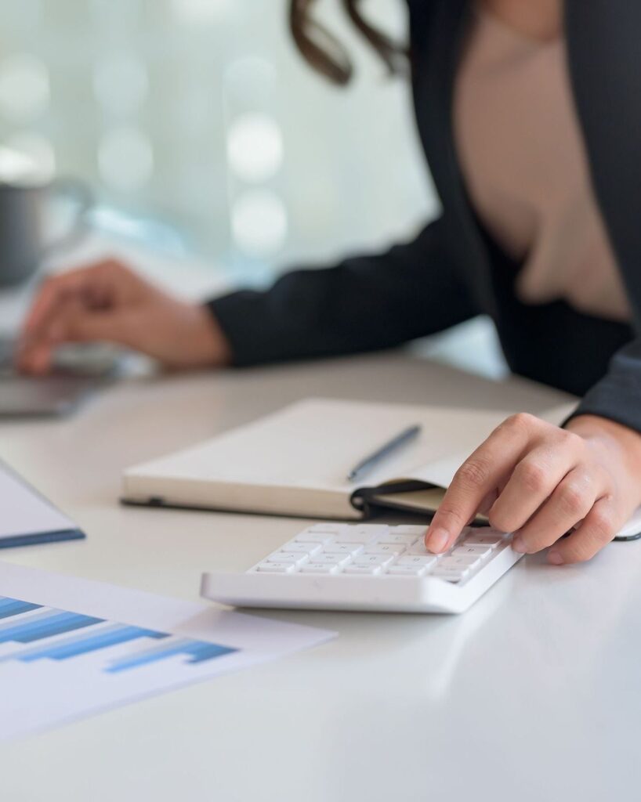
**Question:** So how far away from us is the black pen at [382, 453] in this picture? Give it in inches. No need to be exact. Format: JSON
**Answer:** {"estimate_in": 38}

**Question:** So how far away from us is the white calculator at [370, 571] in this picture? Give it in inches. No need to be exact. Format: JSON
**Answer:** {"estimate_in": 32}

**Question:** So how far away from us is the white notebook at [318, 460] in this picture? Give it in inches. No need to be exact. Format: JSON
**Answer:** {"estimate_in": 39}

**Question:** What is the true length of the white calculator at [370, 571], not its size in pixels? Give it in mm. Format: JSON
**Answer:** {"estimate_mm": 147}

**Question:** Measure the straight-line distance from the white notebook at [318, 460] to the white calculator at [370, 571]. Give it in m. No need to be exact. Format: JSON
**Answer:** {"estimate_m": 0.18}

